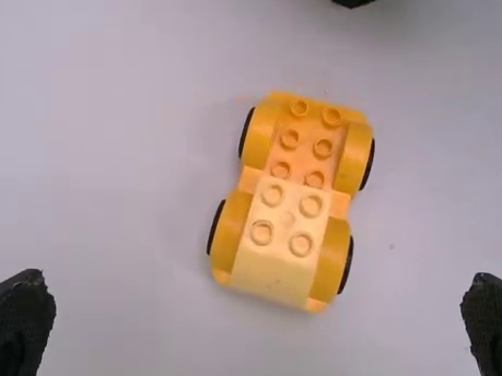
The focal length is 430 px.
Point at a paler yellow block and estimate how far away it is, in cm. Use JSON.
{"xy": [280, 246], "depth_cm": 16.8}
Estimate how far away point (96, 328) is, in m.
0.193
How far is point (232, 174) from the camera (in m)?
0.217
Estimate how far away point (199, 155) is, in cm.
22.1
